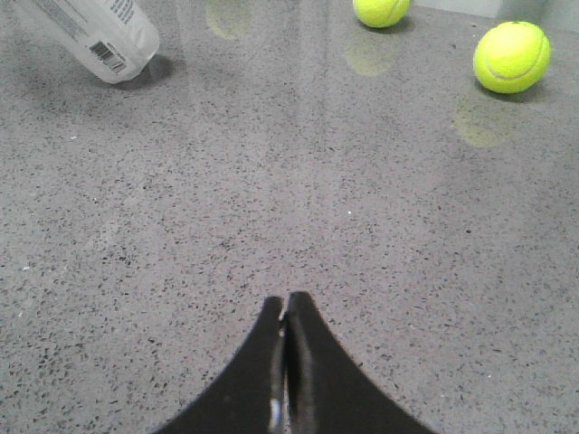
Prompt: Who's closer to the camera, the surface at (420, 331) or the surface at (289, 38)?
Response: The surface at (420, 331).

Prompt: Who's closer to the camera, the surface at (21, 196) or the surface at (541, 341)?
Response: The surface at (541, 341).

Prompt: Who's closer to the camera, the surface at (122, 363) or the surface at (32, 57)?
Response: The surface at (122, 363).

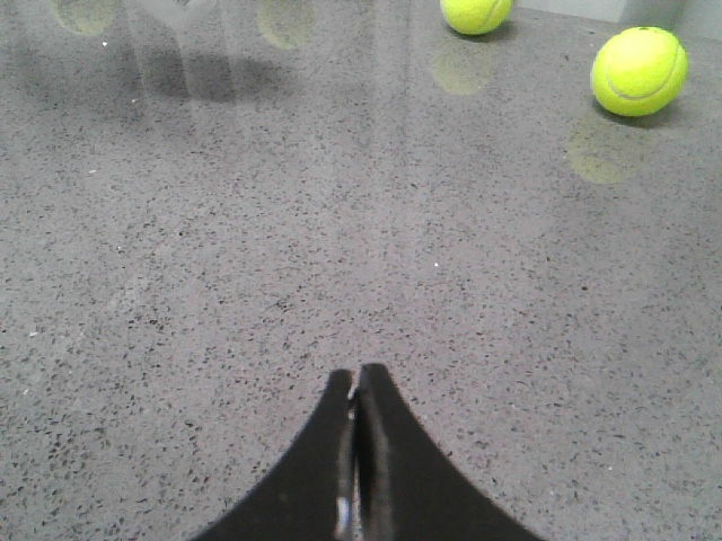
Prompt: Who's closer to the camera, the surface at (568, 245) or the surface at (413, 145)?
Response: The surface at (568, 245).

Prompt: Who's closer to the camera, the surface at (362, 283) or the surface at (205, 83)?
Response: The surface at (362, 283).

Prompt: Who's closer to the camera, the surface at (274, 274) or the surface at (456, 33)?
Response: The surface at (274, 274).

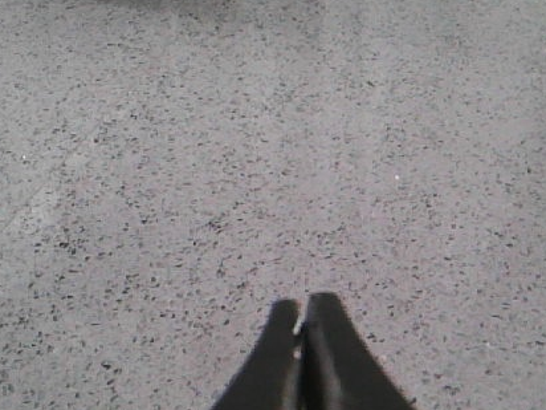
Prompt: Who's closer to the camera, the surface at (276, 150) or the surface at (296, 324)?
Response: The surface at (296, 324).

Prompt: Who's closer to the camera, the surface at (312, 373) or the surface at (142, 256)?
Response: The surface at (312, 373).

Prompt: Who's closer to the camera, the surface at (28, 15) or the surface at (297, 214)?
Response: The surface at (297, 214).

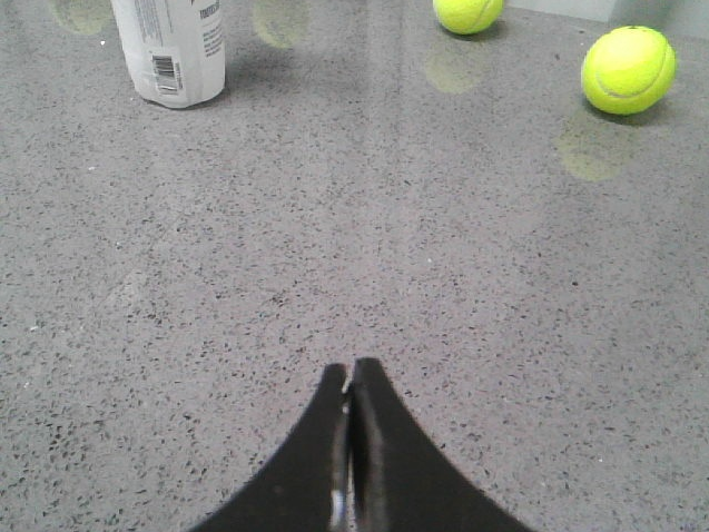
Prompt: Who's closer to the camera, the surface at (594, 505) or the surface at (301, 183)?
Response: The surface at (594, 505).

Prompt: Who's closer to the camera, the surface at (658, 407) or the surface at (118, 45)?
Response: The surface at (658, 407).

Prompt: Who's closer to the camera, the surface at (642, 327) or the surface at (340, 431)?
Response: The surface at (340, 431).

